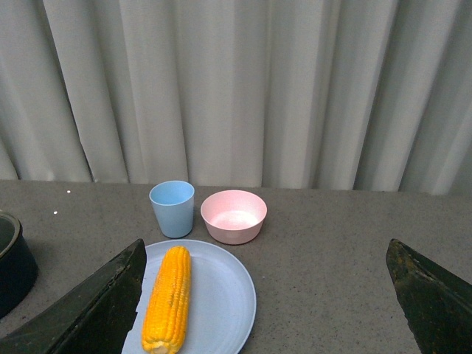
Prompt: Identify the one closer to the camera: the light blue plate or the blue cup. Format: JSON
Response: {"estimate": "light blue plate"}

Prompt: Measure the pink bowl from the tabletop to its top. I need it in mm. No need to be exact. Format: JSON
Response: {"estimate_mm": 42}

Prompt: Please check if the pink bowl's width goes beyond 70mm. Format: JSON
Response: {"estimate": true}

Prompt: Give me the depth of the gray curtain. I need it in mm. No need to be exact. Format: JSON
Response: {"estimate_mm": 605}

